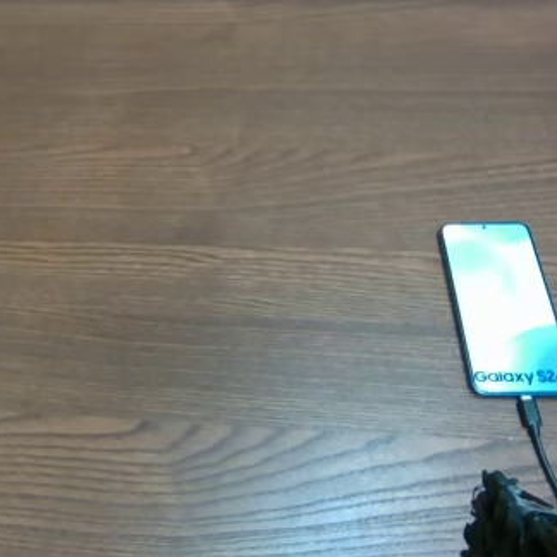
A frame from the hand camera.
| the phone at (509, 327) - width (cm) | 7.7 |
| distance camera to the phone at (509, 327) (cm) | 43.2 |
